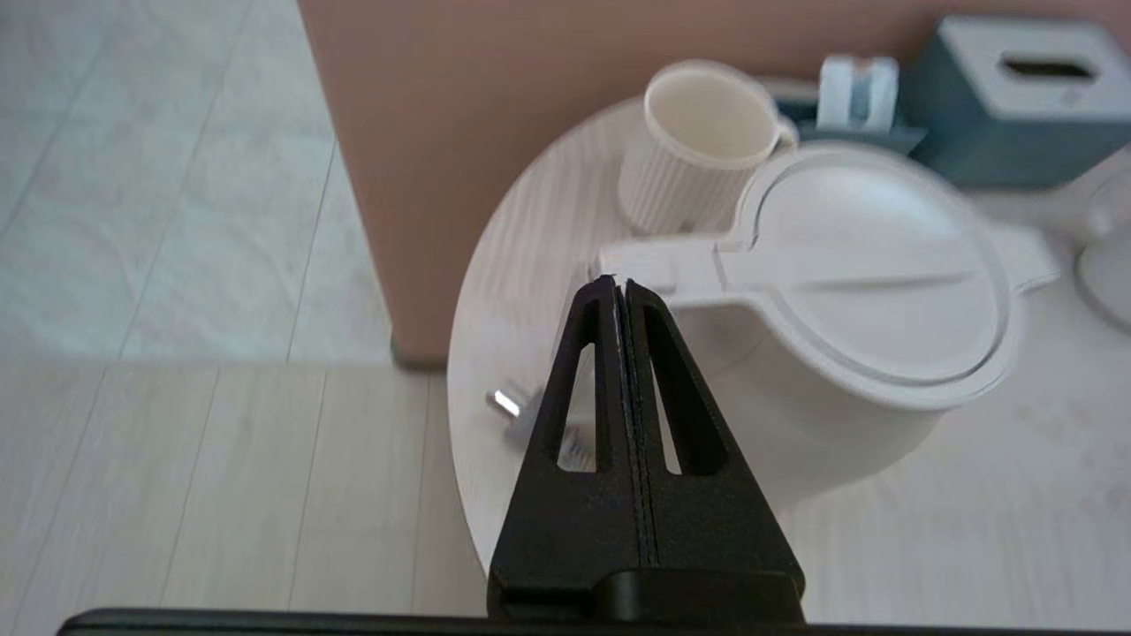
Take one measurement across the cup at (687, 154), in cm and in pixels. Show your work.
Actual span ≈ 13.0 cm
Opposite edges: (631, 224), (752, 77)
Span in the image = √((752 - 631)² + (224 - 77)²) = 190 px
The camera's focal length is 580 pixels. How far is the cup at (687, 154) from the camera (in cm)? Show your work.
Distance from the camera = focal length × actual span / span in the image = 580 × 13.0 / 190 = 39.7 cm
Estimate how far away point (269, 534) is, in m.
1.016
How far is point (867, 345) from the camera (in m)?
0.207
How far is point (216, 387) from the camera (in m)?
1.121
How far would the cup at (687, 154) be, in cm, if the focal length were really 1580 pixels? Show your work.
Distance from the camera = focal length × actual span / span in the image = 1580 × 13.0 / 190 = 108.1 cm
